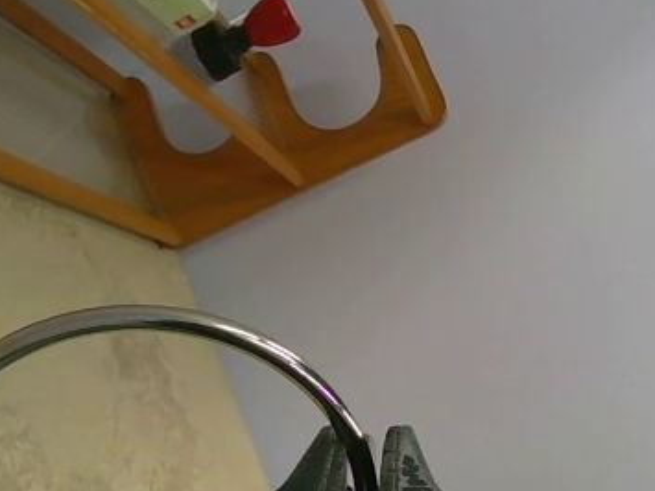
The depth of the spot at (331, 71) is 803 mm.
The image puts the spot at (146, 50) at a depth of 452 mm.
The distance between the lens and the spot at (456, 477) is 691 mm.
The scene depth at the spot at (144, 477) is 528 mm.
